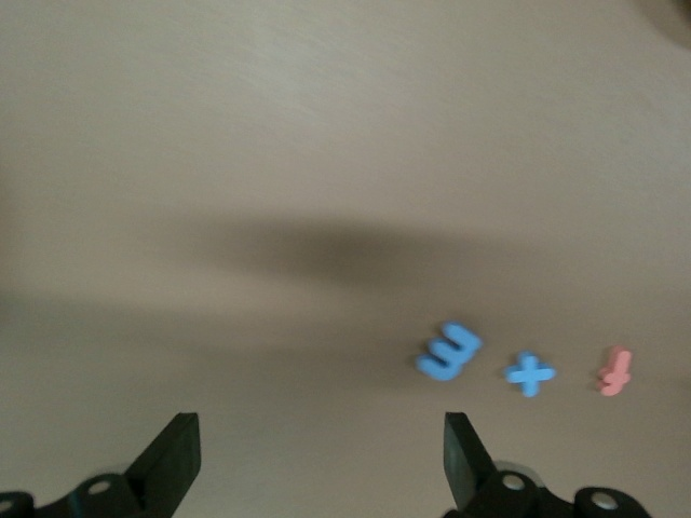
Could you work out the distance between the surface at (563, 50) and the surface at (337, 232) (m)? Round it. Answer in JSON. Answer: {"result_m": 0.16}
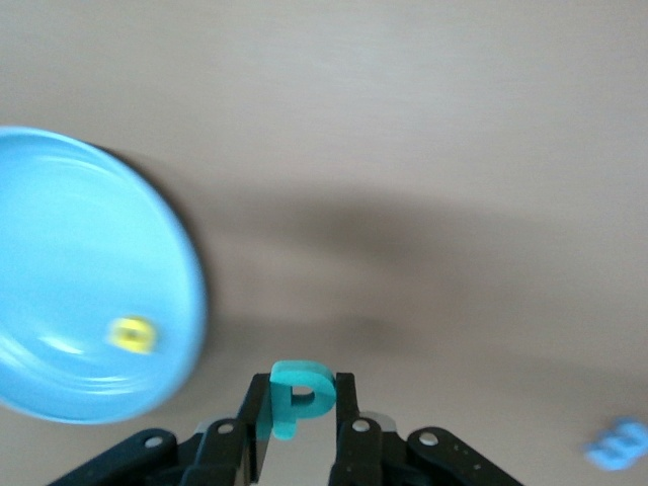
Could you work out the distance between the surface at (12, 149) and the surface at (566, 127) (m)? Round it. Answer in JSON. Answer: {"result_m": 0.33}
